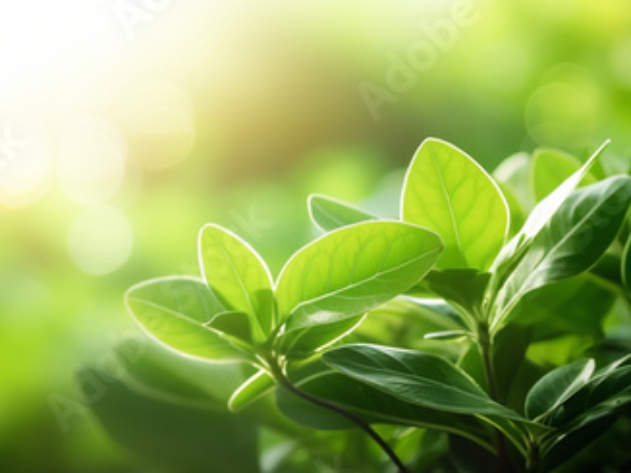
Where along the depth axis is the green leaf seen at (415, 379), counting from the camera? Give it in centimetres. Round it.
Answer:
34 centimetres
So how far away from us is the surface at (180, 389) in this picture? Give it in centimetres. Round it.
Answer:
44 centimetres
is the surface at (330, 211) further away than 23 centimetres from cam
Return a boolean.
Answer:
true
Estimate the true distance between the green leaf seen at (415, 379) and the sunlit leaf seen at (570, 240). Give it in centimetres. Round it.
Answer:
5 centimetres
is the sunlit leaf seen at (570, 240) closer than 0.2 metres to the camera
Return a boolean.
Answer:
false
